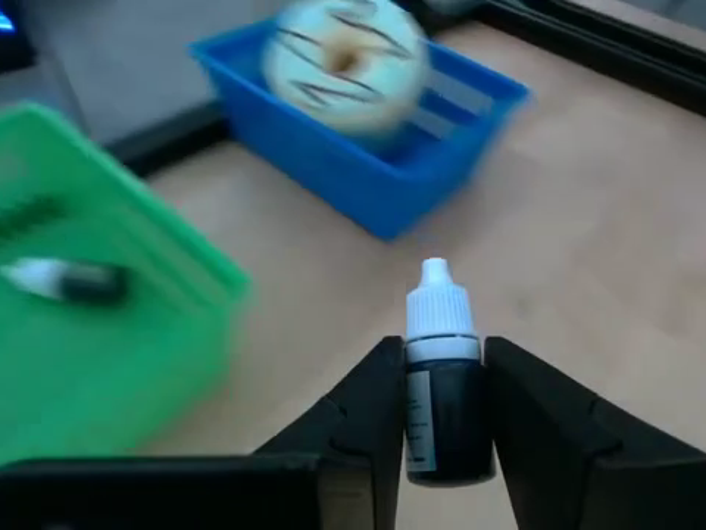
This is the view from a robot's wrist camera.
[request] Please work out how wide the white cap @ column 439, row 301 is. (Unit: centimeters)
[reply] Roughly 1.3 centimeters.
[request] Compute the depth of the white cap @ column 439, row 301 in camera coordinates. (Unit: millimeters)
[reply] 101 millimeters from the camera.
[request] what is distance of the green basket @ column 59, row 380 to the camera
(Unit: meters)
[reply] Estimated at 0.182 meters.
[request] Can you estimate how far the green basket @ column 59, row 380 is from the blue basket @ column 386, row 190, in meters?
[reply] Around 0.152 meters, point to point.
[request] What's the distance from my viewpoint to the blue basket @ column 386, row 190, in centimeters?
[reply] It's 21.7 centimeters away.
